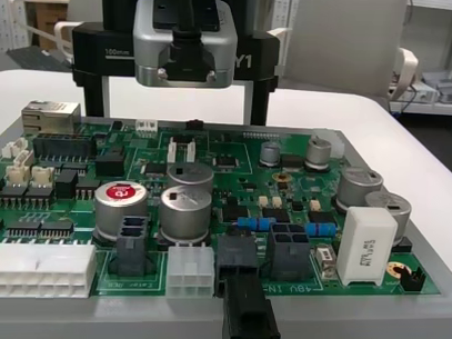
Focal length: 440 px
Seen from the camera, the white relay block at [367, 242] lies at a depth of 13 cm.
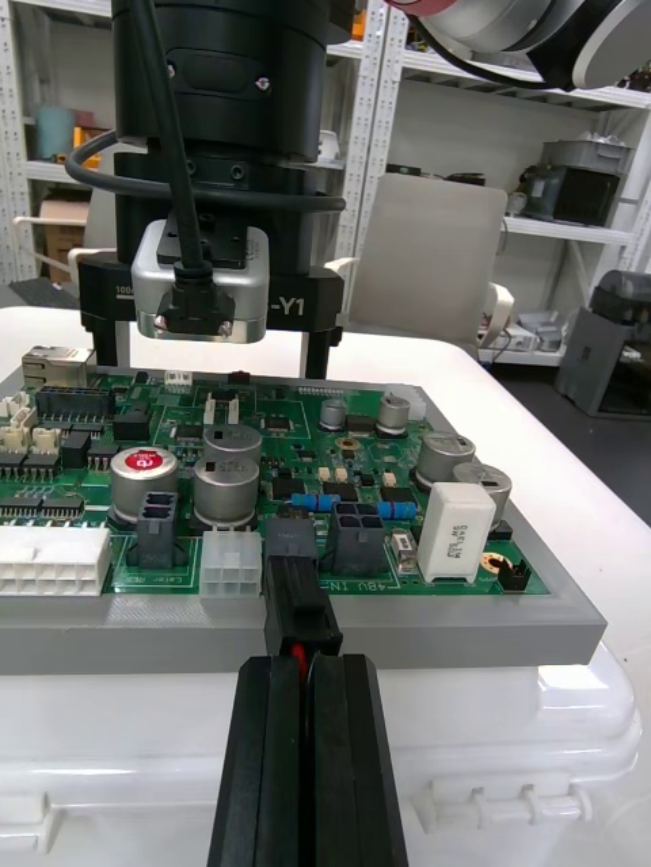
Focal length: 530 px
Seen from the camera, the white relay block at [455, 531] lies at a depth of 13 cm.
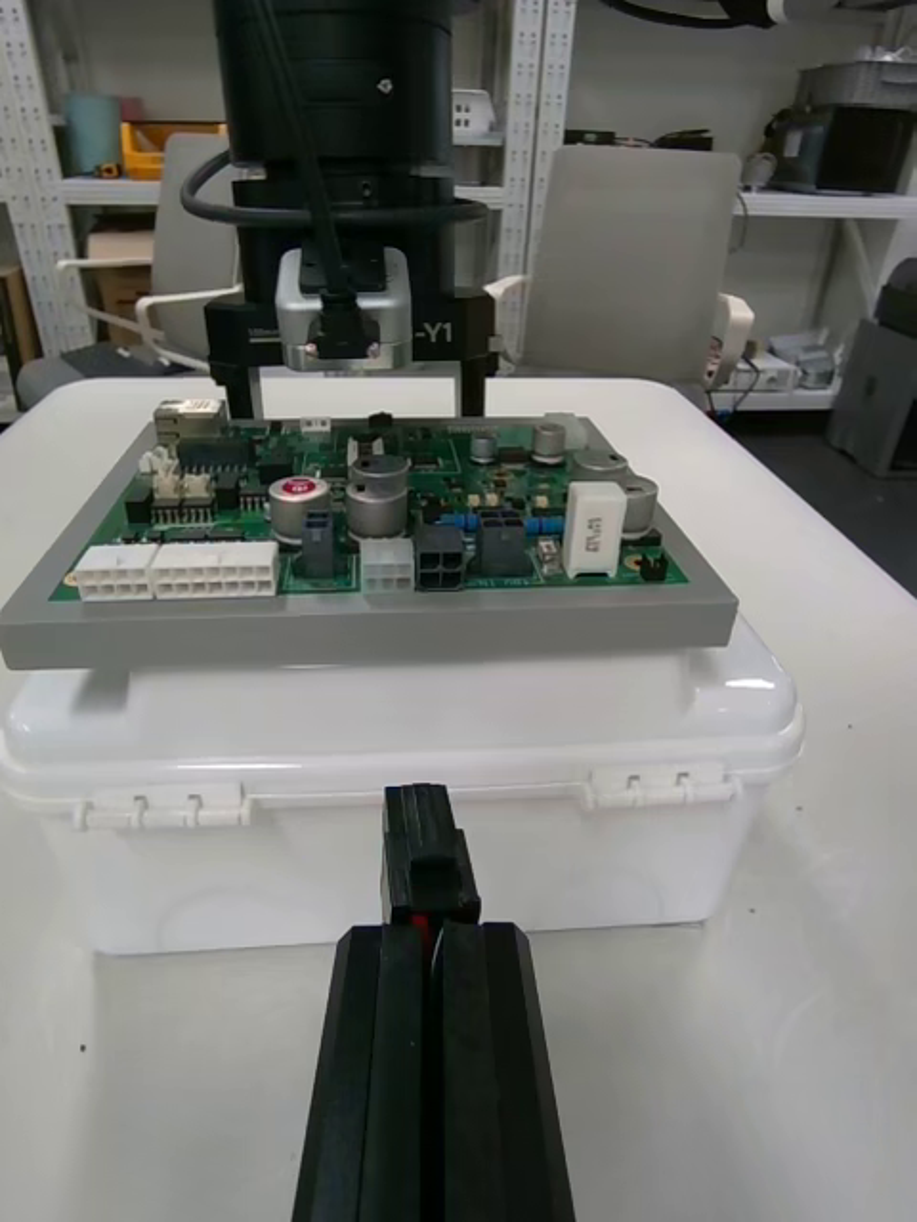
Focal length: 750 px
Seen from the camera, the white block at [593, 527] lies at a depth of 20 cm.
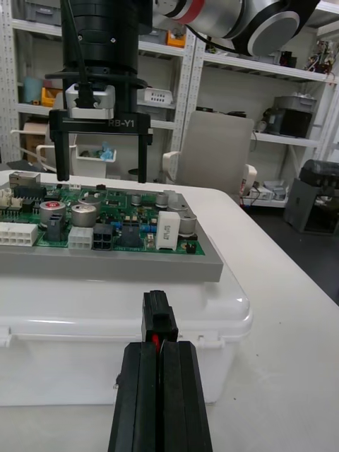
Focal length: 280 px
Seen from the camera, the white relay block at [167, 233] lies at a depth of 18 cm.
